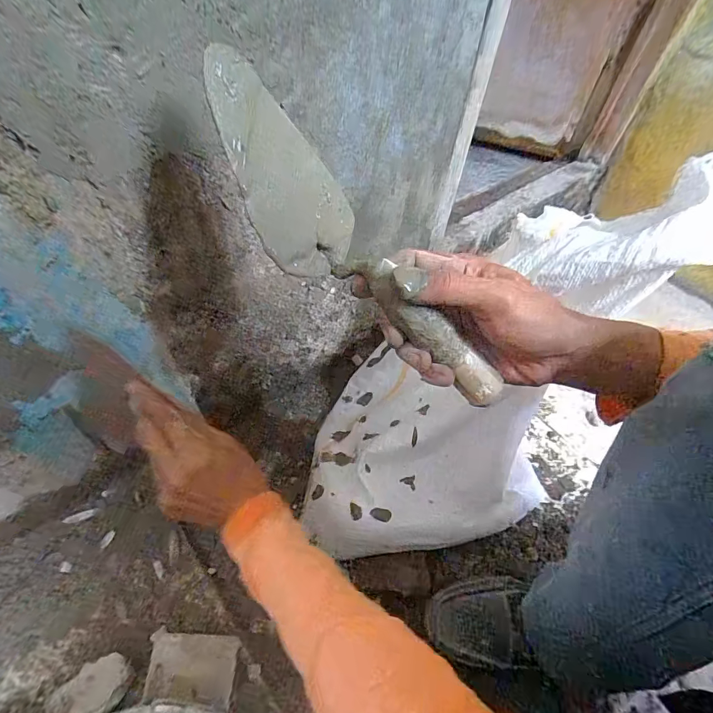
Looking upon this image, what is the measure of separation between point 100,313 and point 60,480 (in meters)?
0.273

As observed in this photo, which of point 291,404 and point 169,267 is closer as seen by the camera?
point 169,267

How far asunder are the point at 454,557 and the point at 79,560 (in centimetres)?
51.6

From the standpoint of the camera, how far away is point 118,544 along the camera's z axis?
0.541 meters

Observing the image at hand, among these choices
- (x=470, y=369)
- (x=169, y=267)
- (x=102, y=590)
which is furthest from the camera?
(x=102, y=590)

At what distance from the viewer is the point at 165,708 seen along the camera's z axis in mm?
314

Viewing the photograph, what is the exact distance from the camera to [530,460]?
0.702 metres

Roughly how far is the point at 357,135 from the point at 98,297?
0.318 meters

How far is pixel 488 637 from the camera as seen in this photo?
1.636 feet

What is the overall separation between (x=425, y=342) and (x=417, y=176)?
36.8 centimetres

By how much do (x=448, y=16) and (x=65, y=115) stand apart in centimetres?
38.0

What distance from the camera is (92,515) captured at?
560 millimetres

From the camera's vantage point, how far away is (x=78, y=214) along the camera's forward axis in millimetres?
318

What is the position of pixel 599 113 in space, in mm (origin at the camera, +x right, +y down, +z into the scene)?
(581, -582, 950)

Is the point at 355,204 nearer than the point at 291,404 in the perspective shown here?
Yes

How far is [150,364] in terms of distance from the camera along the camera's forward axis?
18.65 inches

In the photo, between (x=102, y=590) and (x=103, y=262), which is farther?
(x=102, y=590)

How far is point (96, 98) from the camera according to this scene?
273mm

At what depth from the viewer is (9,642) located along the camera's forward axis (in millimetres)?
466

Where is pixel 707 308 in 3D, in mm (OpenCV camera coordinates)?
(851, -117, 962)

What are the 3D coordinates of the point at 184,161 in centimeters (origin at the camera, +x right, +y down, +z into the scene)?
(-14.7, -16.7, 34.0)

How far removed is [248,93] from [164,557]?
556 mm

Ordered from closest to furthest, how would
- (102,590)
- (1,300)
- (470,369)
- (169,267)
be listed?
(470,369) → (1,300) → (169,267) → (102,590)
